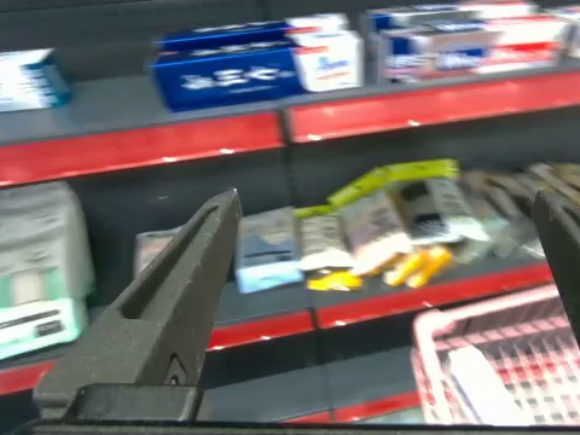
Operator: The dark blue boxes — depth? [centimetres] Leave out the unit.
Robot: 44.2
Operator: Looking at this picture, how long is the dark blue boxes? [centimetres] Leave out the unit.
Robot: 22.6
